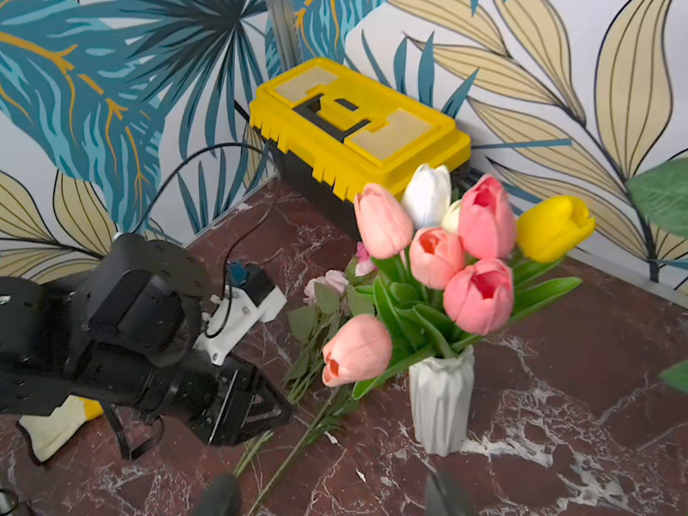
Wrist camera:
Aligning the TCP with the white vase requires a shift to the right.
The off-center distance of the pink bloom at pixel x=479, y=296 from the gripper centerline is 7.8 centimeters to the right.
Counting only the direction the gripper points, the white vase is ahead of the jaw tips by 22.7 centimeters.
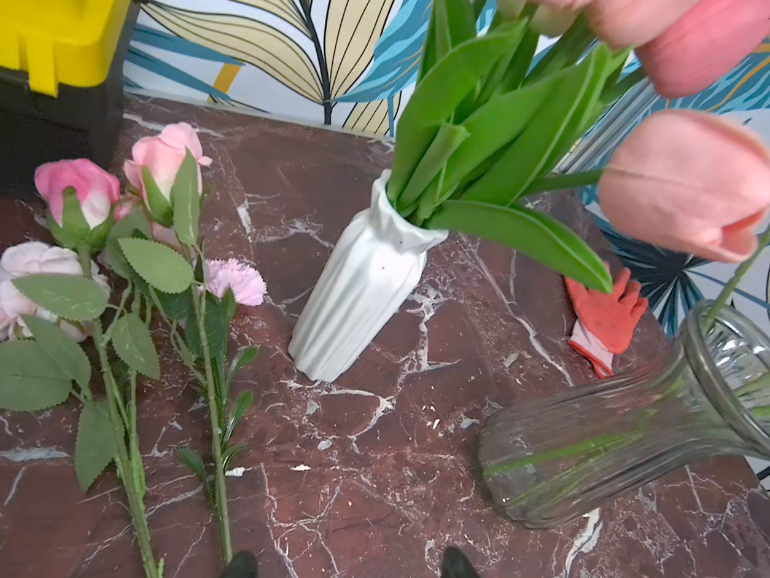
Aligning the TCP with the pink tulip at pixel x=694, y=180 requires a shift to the right.
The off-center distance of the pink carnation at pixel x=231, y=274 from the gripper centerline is 9.0 centimeters to the left.
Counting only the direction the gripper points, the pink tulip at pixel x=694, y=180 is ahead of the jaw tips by 5.6 centimeters.
